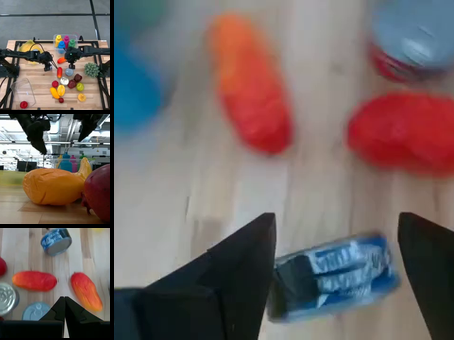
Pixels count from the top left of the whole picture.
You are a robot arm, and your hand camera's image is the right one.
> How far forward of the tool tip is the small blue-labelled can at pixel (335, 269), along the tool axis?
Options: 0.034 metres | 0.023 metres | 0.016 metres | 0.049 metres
0.034 metres
